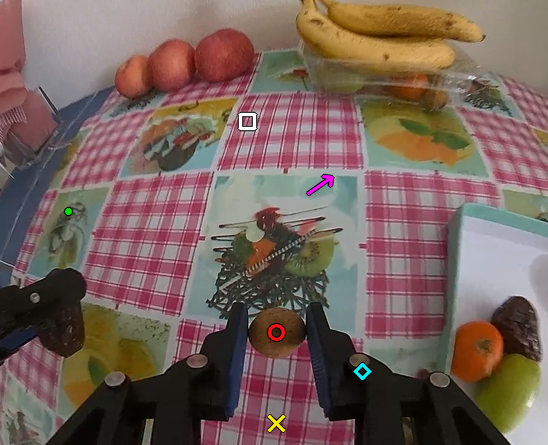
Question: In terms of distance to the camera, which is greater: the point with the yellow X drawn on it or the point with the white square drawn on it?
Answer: point with the white square drawn on it

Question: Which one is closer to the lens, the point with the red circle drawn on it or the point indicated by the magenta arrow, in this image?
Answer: point with the red circle drawn on it

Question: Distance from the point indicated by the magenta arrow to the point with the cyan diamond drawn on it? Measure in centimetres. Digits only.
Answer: 15.4

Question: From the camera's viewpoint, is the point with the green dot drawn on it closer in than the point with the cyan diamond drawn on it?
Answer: No.

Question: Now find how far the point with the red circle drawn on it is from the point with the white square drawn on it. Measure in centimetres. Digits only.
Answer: 20.5

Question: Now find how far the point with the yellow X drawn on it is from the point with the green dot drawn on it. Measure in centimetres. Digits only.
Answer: 30.3

